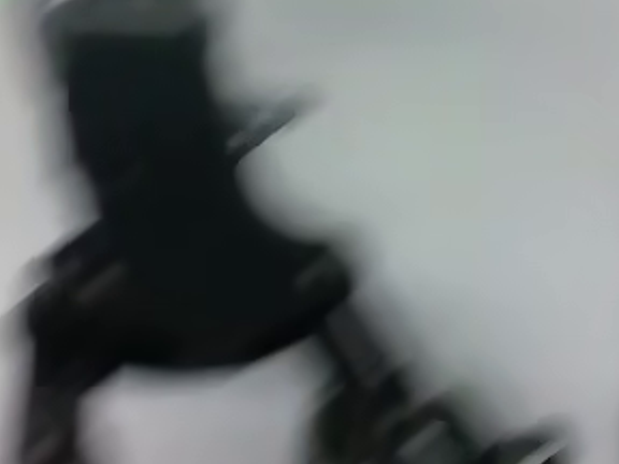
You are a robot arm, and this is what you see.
Depth reading at the spot at column 602, row 293? Report lengths in cm.
53.7

How far apart, point to point, are the spot at column 433, row 209 and the spot at column 602, row 293? Report lengths in cm.
8.0

Say how much deeper the spot at column 433, row 209 sits than the spot at column 151, row 71. Report lengths in cm.
23.1

How far does the camera sit from the spot at column 390, row 243? Report lengths in cm.
54.7

Say how far the spot at column 390, row 243 is from the spot at column 344, row 164. Report lengths in cm.
4.8

Check whether the spot at column 224, row 344 lies at a greater depth than the spot at column 344, row 164. (Y/N)
N

Give me the depth of the spot at column 527, row 168. Report lengths in cm.
58.0

